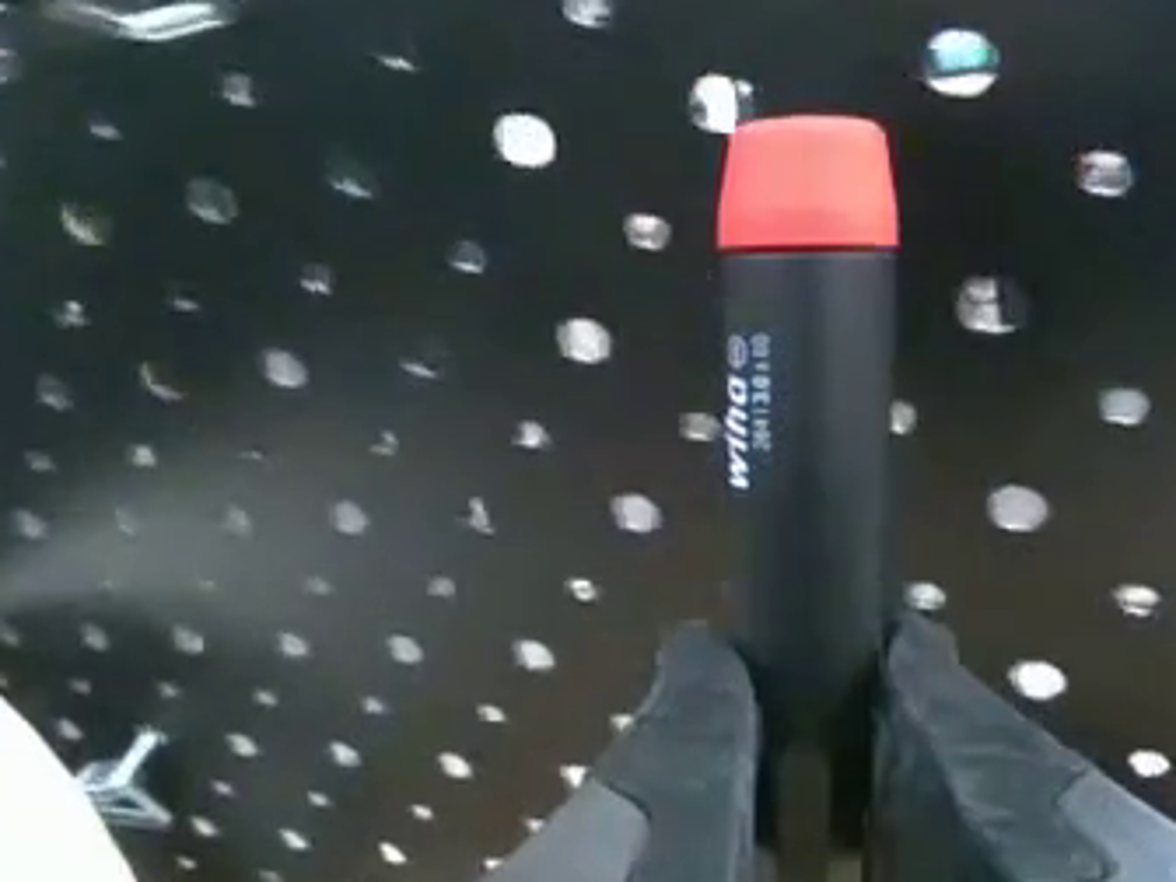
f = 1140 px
If you stood facing the lens, would the red cap @ 806,201 be on your right compared to the silver hook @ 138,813?
no
When the silver hook and the red cap @ 806,201 are slid together sideways, which edge of the silver hook makes contact, right or left?
right
